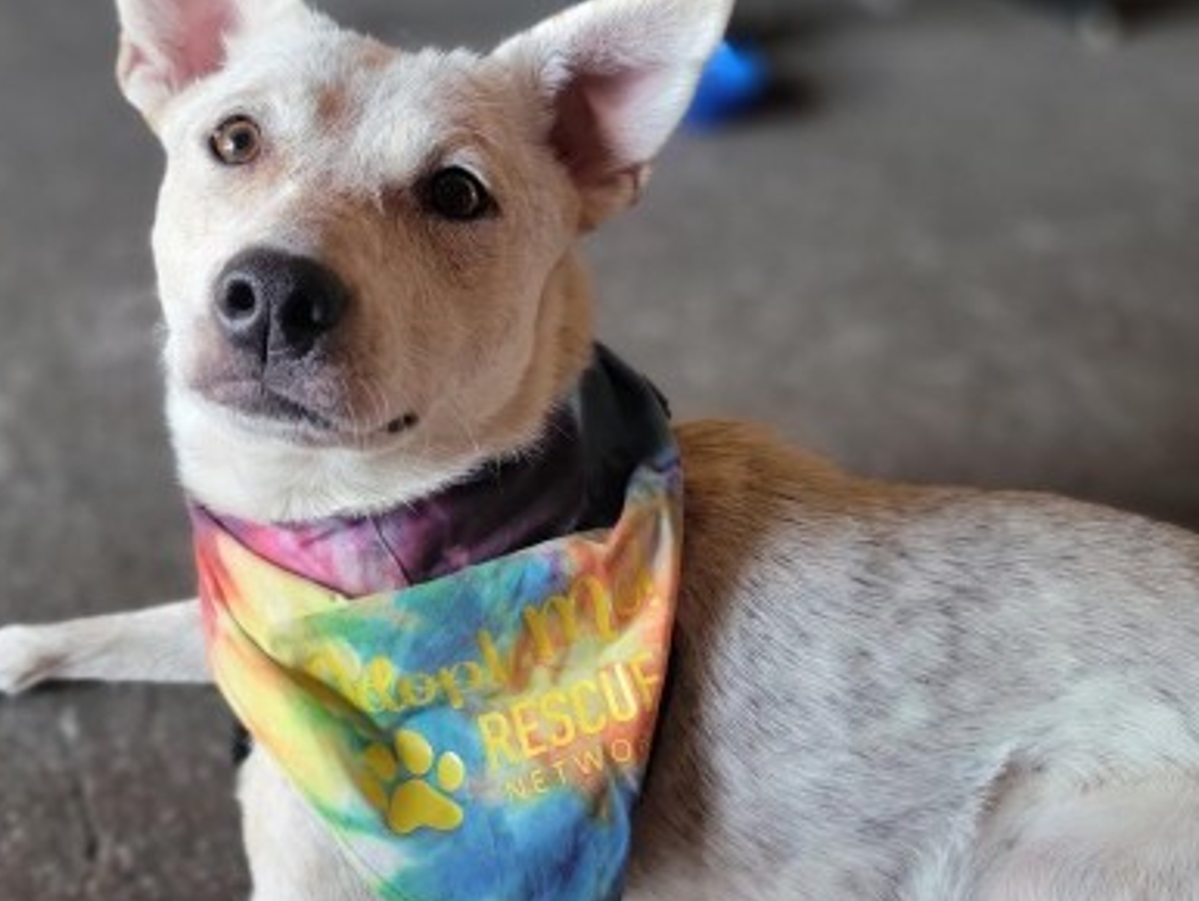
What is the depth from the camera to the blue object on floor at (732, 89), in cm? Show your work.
Edges: (730, 40), (695, 127)
Real span parallel to the image plane ≈ 6.9 cm
Span in pixels = √((730 − 695)² + (127 − 40)²) = 94 px
Focal length ≈ 1530 px
Depth = focal length × real span / span in pixels = 1530 × 6.9 / 94 = 112.3 cm
